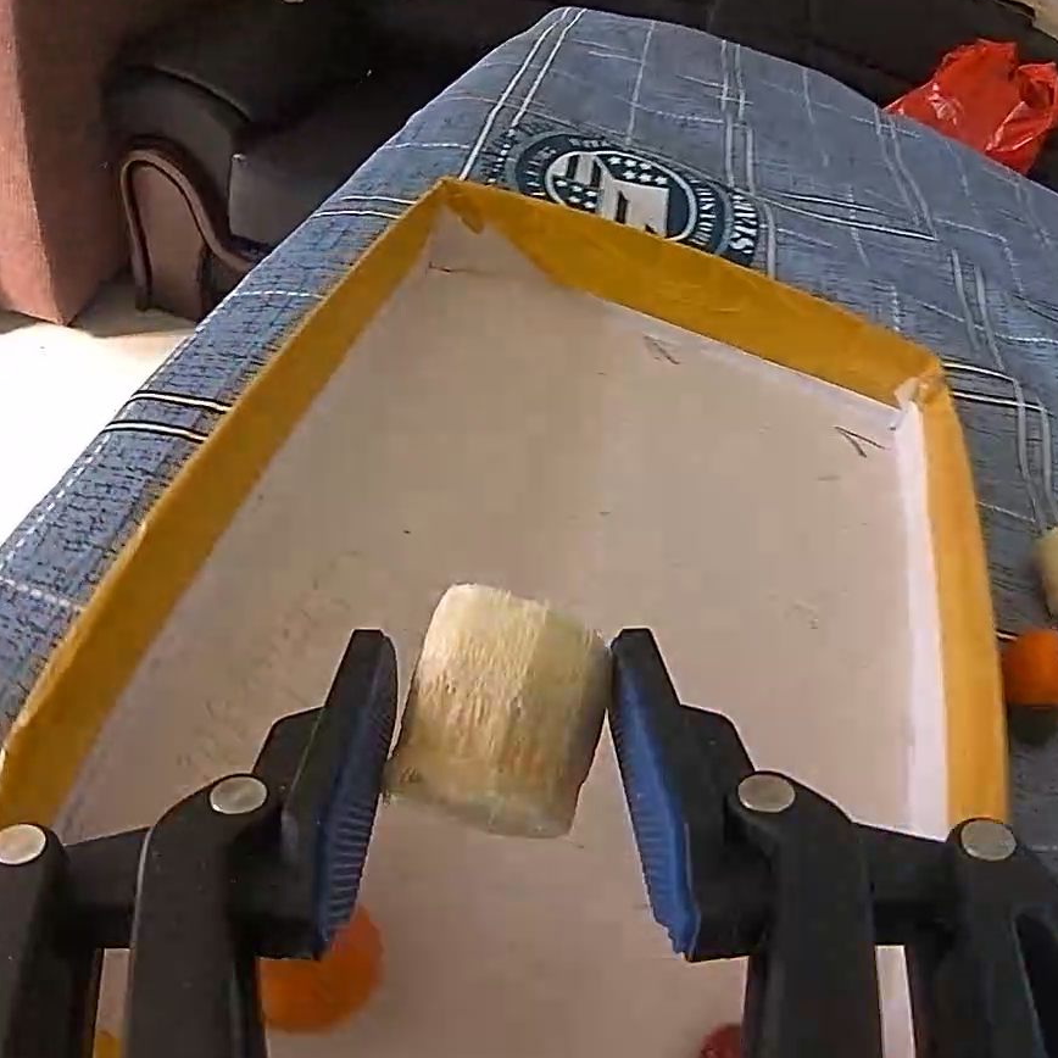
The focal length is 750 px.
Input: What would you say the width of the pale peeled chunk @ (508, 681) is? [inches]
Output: 1.2 inches
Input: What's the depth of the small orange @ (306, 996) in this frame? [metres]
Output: The small orange @ (306, 996) sits about 0.116 metres away.
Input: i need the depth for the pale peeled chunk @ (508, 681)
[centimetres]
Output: Close to 10.7 centimetres.
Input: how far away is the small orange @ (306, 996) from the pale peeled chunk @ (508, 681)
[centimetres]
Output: ~8.4 centimetres
